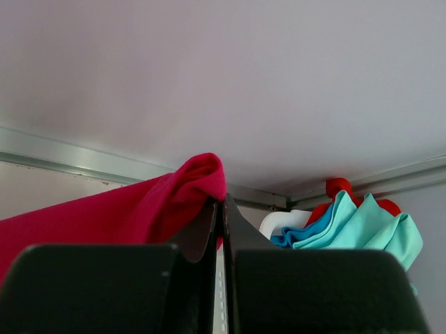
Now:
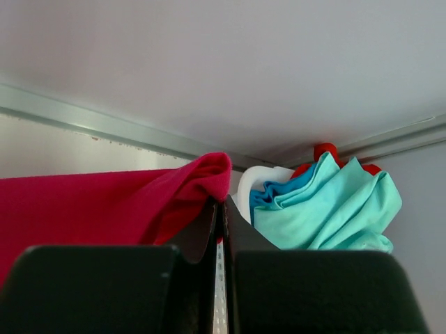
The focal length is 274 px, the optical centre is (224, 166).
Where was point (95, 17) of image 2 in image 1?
[114, 70]
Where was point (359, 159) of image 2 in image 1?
[374, 194]
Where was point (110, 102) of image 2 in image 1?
[121, 144]
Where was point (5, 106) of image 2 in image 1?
[14, 153]
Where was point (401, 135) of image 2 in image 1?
[418, 171]
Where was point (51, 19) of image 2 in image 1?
[68, 72]
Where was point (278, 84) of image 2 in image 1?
[296, 127]
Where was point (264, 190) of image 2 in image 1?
[282, 235]
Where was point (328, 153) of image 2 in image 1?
[344, 192]
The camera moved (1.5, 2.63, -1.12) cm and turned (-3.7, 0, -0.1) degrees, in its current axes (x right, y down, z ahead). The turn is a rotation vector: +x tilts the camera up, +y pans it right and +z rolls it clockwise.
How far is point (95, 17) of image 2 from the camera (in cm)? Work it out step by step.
Same point in image 1: (114, 70)
Lens distortion: small
Corrected for the turn = (114, 70) rotated by (3.7, 0, 0.1) degrees = (111, 49)
Shift in y = 49 - 17 = 32 px
Pixels from centre = 49 - 166 = -117 px
Depth = (focal length · move down - pixels from centre · move ahead) / shift = (274 · 2.63 - (-117) · (-1.12)) / 32 = (720.62 - 131.04) / 32 = 589.58 / 32 = 18.4 cm
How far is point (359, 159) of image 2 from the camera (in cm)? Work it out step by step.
Same point in image 1: (374, 194)
Lens distortion: small
Corrected for the turn = (374, 194) rotated by (3.7, 0, 0.1) degrees = (373, 176)
Shift in y = 176 - 159 = 17 px
Pixels from centre = 176 - 166 = 10 px
Depth = (focal length · move down - pixels from centre · move ahead) / shift = (274 · 2.63 - 10 · (-1.12)) / 17 = (720.62 - (-11.2)) / 17 = 731.82 / 17 = 43.0 cm
